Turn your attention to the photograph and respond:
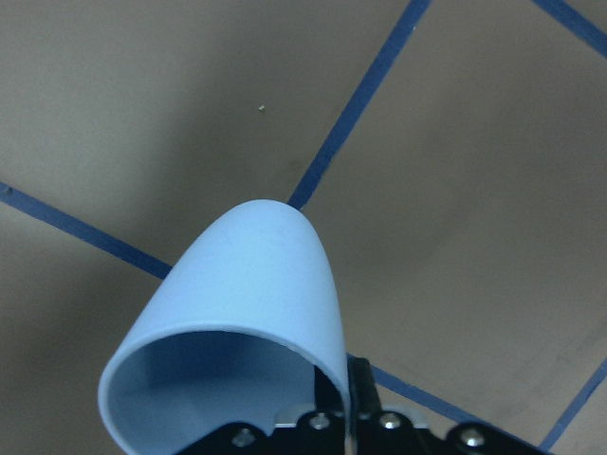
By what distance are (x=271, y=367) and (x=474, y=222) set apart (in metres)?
0.15

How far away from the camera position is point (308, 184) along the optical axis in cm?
24.9

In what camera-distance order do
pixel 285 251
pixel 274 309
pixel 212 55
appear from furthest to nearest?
pixel 212 55
pixel 285 251
pixel 274 309

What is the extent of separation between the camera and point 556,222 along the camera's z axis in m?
0.27

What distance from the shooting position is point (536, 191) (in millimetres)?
263

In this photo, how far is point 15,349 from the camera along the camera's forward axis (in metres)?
0.26

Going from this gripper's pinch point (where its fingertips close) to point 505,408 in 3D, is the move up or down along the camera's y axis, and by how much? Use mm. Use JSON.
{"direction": "down", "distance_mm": 65}

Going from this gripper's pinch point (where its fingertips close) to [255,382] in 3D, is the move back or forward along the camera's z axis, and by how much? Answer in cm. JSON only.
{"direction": "forward", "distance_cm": 2.7}

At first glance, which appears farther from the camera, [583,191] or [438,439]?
[583,191]

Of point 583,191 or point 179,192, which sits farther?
point 583,191

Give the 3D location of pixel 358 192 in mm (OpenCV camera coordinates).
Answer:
(30, -21, 253)

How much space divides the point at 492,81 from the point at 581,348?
0.19 metres

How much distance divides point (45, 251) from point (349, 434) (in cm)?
20.2

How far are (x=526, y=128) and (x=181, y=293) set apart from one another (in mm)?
215

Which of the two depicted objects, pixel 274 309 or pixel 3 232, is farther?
pixel 3 232

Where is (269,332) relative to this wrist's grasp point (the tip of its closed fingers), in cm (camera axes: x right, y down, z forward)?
(-2.3, -2.8, -3.4)

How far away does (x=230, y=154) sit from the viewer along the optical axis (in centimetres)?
24.1

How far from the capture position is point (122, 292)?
256 mm

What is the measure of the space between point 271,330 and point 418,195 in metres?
0.16

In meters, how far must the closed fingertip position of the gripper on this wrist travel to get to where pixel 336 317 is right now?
0.03

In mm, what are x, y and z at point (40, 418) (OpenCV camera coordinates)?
(-165, 118, 272)

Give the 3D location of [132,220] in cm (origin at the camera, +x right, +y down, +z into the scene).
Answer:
(-9.7, -0.5, 24.5)

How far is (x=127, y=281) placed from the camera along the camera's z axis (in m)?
0.25

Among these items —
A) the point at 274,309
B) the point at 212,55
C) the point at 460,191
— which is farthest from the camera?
the point at 460,191

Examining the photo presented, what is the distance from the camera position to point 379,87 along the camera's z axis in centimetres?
23.9

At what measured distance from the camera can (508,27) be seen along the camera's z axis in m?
0.24

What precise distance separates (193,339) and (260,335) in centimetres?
8.0
